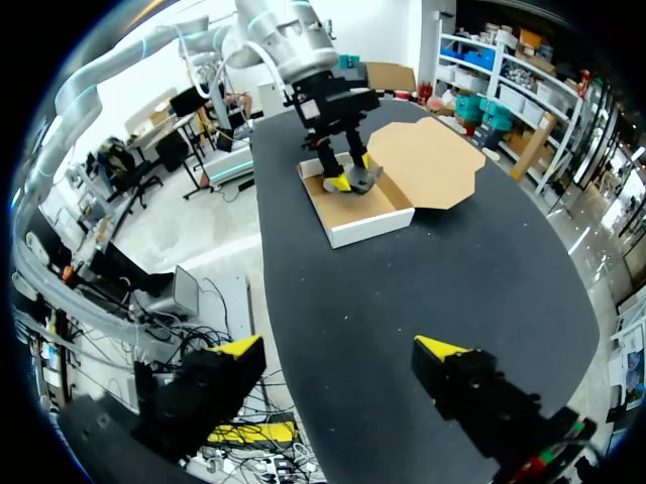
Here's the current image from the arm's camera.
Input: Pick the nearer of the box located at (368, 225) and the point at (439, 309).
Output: the point at (439, 309)
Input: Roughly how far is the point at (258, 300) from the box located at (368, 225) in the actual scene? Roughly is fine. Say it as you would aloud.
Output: ninety-five centimetres
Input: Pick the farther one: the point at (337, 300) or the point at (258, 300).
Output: the point at (258, 300)
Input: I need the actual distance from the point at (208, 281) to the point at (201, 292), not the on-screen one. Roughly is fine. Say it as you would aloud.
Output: eight centimetres
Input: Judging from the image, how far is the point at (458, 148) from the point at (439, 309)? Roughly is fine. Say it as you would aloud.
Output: thirty centimetres
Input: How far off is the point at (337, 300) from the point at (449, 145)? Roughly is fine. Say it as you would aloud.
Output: thirty-five centimetres
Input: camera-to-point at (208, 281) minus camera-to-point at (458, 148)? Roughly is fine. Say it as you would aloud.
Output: seventy-four centimetres
